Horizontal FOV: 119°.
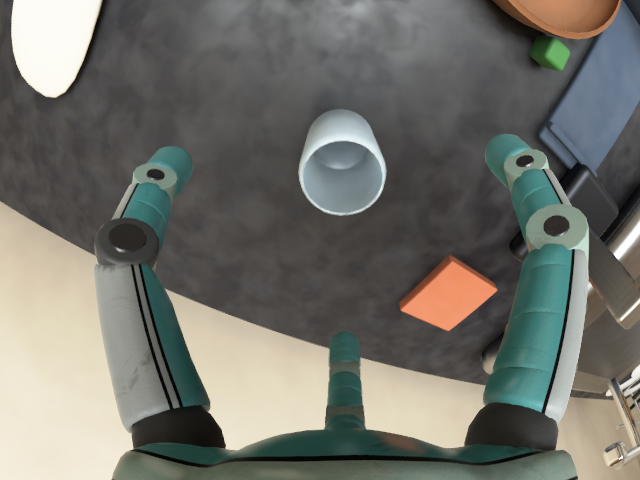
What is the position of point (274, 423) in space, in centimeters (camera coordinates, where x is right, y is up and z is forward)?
(-10.1, -40.5, 59.3)

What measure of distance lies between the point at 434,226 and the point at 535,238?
0.315m

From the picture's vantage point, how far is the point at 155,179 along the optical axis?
92 mm

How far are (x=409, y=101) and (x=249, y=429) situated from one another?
65.4 cm

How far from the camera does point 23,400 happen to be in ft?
1.102

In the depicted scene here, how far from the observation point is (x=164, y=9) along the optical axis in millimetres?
223

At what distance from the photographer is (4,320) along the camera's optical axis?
40.7cm

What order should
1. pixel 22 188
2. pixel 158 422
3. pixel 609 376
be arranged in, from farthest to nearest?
pixel 609 376 > pixel 22 188 > pixel 158 422

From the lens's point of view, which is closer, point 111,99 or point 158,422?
point 158,422

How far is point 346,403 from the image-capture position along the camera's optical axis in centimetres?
13.1

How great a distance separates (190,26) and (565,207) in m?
0.332

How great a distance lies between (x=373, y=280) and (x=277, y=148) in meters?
0.221

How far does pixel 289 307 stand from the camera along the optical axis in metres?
0.461

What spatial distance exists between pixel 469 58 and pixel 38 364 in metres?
0.862

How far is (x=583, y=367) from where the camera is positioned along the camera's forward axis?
488 millimetres

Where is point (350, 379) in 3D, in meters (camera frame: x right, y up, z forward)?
(0.016, -0.071, 0.146)

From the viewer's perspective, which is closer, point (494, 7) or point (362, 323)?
point (494, 7)

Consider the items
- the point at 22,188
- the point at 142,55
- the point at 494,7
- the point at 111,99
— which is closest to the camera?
the point at 494,7

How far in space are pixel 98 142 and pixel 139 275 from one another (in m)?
0.369

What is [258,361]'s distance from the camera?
27.54 inches

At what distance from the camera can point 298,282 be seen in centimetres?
42.9

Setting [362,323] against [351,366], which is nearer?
[351,366]

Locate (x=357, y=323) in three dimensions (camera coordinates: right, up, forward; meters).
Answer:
(0.060, -0.133, 0.477)
